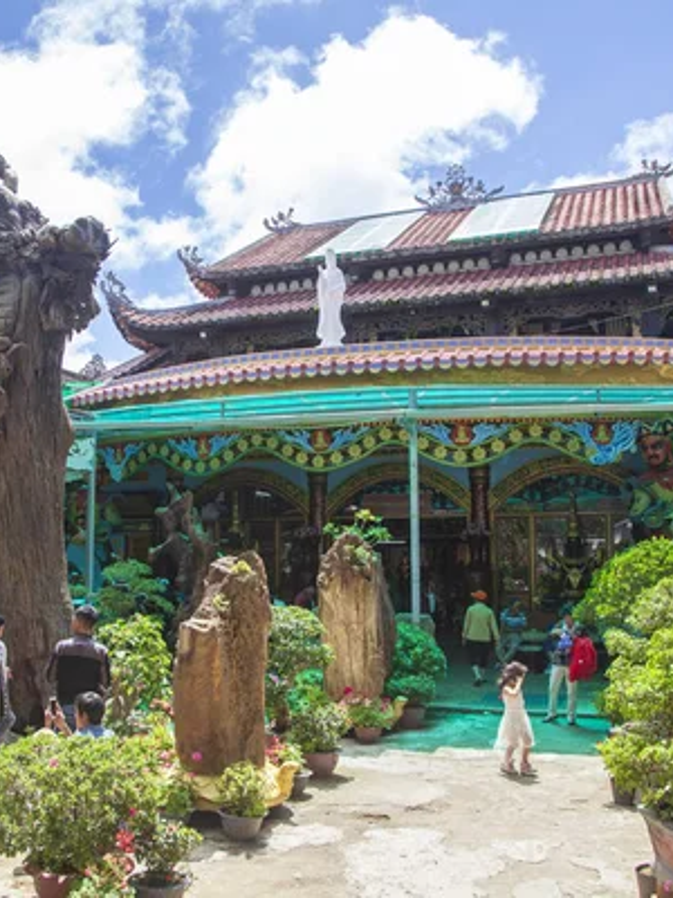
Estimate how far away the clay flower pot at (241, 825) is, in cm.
532.4
